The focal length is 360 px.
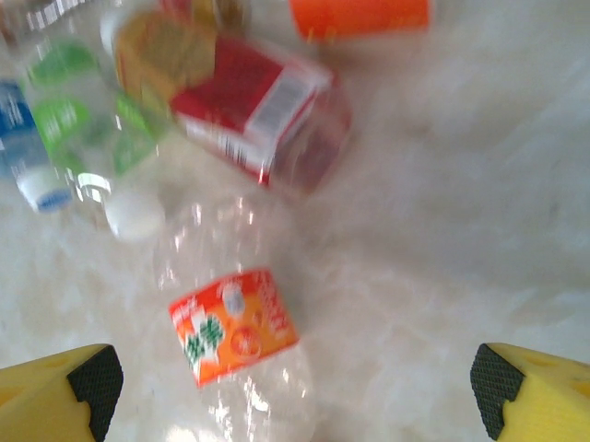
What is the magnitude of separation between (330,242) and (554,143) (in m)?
0.13

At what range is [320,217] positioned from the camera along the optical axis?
0.721 feet

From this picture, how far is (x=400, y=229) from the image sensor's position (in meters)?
0.20

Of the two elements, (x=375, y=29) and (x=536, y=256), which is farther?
(x=375, y=29)

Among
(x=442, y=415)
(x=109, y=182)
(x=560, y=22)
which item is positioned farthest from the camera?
(x=109, y=182)

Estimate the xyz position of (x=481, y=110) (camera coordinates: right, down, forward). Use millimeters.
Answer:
(106, -65, 205)

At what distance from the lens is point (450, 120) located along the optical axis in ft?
0.69

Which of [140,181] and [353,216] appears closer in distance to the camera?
[353,216]

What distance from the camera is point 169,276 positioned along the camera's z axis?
0.789 feet

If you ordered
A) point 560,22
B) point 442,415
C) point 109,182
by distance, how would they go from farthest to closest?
1. point 109,182
2. point 560,22
3. point 442,415

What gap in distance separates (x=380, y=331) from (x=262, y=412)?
8.3cm

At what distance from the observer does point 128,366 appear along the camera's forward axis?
0.778 ft

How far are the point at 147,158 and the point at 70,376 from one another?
21.8cm

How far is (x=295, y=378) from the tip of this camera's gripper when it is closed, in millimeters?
123

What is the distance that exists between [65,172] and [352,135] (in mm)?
184

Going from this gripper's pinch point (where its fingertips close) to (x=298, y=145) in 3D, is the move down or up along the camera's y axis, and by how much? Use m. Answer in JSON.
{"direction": "up", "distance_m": 0.073}

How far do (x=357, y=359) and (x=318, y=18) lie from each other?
191 mm

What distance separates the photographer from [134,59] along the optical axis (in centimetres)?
20.7

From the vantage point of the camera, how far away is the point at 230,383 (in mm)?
215

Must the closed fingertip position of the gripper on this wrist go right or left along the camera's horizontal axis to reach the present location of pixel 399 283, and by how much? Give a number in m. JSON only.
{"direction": "right", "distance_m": 0.057}

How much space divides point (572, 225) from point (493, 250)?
0.04m

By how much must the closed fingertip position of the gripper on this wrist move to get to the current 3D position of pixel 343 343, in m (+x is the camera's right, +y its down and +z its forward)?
(0.026, 0.031, 0.108)

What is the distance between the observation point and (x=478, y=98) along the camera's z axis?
0.677ft

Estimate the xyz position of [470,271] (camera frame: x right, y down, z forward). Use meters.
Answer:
(0.092, 0.024, 0.190)

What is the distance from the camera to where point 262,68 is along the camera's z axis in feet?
0.58

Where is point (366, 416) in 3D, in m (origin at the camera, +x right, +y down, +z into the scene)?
(0.038, 0.101, 0.190)
